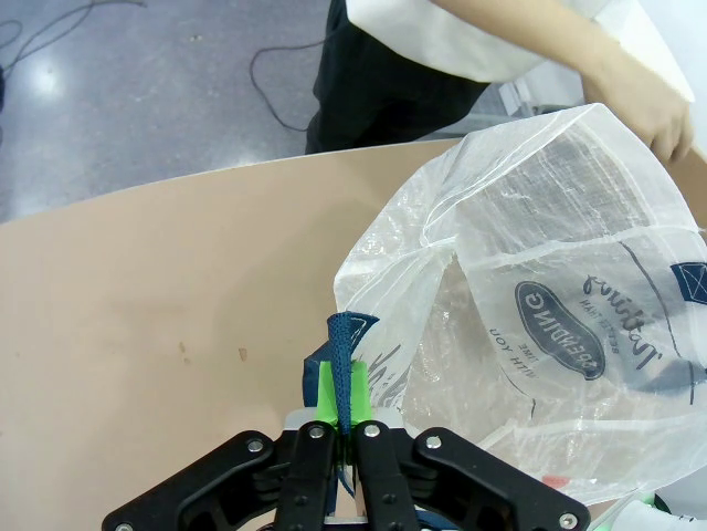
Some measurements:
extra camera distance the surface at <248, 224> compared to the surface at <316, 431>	0.29 meters.
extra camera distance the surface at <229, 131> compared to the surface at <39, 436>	1.01 meters.
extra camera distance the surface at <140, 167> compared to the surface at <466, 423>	0.79 meters.
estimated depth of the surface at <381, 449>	0.09 meters.
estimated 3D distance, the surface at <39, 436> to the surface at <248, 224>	0.32 meters.
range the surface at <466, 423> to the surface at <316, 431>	0.35 meters.
